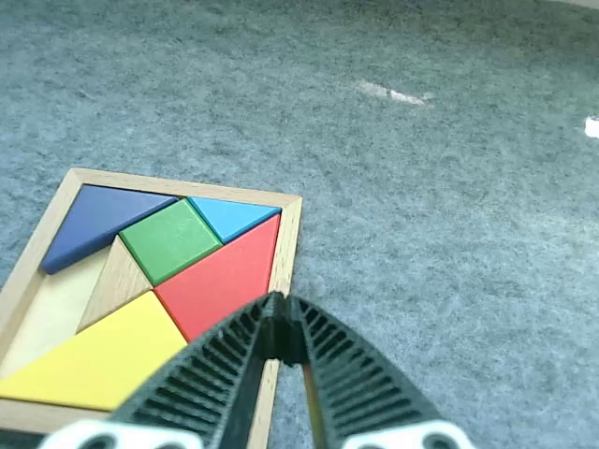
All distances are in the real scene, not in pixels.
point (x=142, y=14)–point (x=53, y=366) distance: 0.261 meters.
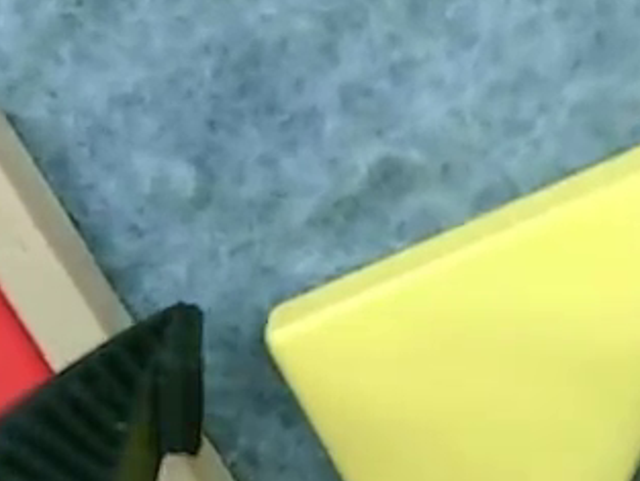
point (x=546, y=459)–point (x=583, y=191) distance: 0.035 meters.
